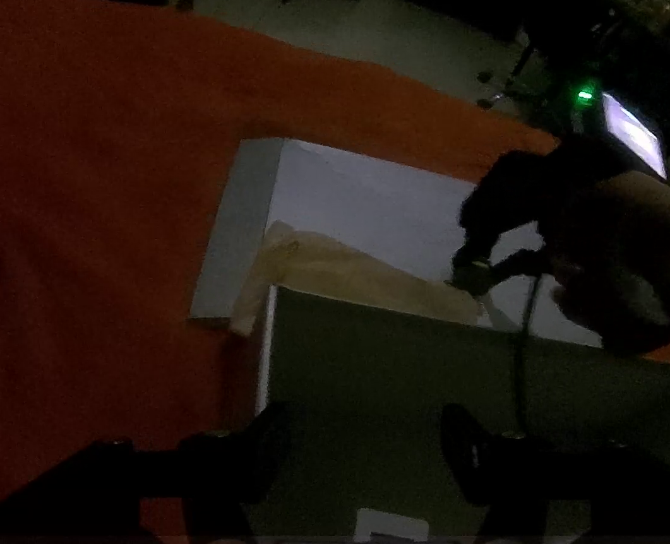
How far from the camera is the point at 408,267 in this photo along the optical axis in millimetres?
430

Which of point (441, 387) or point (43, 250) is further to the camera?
point (43, 250)

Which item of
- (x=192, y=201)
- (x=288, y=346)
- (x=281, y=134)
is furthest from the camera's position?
(x=281, y=134)

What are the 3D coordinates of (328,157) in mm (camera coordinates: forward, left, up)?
(503, 8, 125)

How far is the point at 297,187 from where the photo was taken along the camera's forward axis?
45.9cm

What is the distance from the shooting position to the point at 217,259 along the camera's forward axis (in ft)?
1.245

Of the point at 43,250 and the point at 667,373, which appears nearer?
the point at 667,373

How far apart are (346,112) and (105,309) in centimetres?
40.5

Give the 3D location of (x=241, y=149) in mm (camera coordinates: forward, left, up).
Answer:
(481, 99, 129)

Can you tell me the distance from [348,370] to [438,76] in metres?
2.046

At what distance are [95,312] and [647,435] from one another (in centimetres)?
46.3

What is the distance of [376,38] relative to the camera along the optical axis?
2118 mm

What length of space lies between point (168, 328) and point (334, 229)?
0.179 m

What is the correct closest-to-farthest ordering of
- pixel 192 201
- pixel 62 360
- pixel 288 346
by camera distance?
pixel 288 346
pixel 62 360
pixel 192 201

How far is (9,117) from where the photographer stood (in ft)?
1.356

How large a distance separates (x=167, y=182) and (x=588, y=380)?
392 mm

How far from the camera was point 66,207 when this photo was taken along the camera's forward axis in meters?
0.368

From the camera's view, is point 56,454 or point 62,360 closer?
point 56,454

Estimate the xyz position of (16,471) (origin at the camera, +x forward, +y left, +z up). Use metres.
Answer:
(0.229, 0.204, -0.120)

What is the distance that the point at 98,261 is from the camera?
344mm

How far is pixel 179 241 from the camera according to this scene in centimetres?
38.3

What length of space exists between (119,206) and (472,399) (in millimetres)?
330

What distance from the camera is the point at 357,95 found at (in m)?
0.630
